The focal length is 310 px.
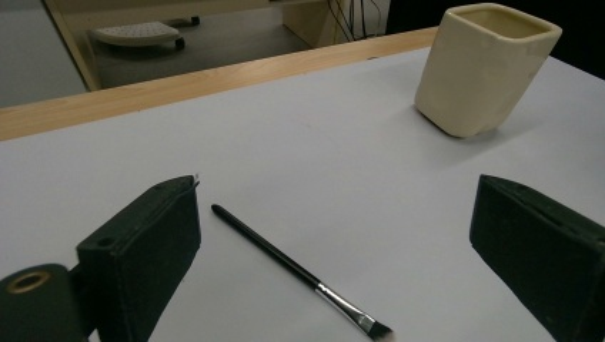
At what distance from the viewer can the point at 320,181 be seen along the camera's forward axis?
273 mm

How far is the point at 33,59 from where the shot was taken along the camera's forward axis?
106.8 cm

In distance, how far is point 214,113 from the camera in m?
0.333

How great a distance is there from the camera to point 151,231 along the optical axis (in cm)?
6.8

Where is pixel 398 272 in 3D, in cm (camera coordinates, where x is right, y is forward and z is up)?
(6.7, 21.7, -7.2)

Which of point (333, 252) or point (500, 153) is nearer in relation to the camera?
point (333, 252)

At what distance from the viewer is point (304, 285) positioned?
0.207m

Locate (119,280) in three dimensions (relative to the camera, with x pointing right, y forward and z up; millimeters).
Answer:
(-35, 58, -21)

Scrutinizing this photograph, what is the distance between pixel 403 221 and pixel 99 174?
10.12 inches

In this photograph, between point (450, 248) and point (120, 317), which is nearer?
point (120, 317)

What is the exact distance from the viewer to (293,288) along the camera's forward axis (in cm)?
20.5

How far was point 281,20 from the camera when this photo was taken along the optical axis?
211.5 cm

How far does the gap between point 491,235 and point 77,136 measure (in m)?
0.343

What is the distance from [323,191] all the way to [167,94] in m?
0.246

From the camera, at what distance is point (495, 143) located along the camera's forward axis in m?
0.325

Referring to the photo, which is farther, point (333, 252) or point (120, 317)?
point (333, 252)

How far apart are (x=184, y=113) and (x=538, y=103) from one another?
430mm

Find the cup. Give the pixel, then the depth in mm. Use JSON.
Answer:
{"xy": [485, 67], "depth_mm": 266}

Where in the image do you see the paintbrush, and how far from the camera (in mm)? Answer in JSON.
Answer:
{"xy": [300, 270], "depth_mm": 210}
